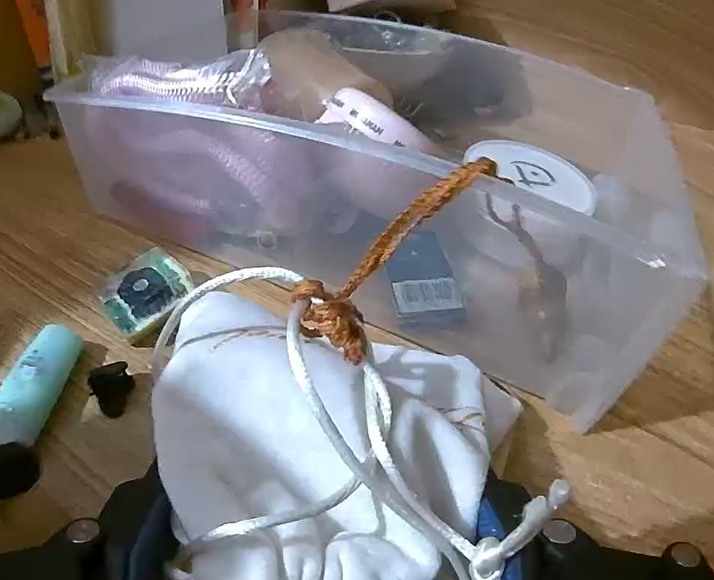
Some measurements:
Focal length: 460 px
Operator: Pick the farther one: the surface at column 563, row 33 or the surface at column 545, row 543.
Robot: surface at column 563, row 33
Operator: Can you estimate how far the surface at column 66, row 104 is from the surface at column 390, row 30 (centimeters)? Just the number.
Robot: 17.5
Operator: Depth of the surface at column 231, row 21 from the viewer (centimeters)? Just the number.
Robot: 25.6
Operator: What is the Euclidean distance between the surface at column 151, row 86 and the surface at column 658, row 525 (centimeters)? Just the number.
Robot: 23.9
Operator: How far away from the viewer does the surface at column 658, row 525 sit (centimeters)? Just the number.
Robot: 11.8
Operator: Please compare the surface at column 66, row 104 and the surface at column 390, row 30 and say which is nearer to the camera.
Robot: surface at column 66, row 104
